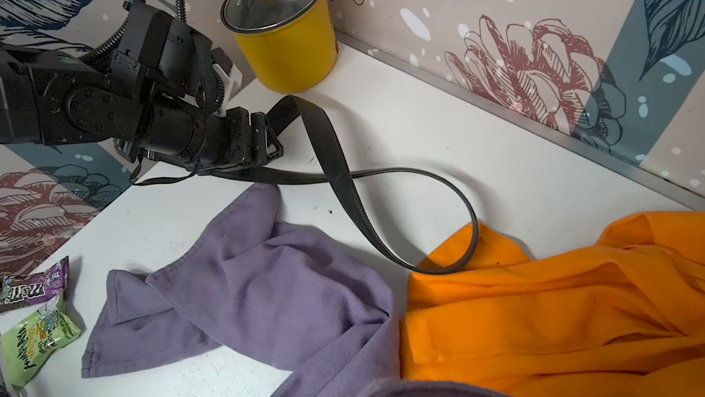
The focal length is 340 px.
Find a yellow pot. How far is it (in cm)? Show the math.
Pixel: (275, 9)
Endpoints: (243, 53), (326, 1)
Span in pixels = sqrt((326 - 243)^2 + (53 - 1)^2) = 98 px
Real span ≈ 15.0 cm
Distance = focal length * real span / span in pixels = 340 * 15.0 / 98 = 52.0 cm
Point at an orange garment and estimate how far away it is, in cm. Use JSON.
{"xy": [672, 331], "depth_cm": 29.5}
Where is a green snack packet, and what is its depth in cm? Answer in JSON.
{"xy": [45, 331], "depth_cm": 46.9}
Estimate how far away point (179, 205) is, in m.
0.544
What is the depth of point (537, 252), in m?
0.396
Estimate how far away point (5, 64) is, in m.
0.241
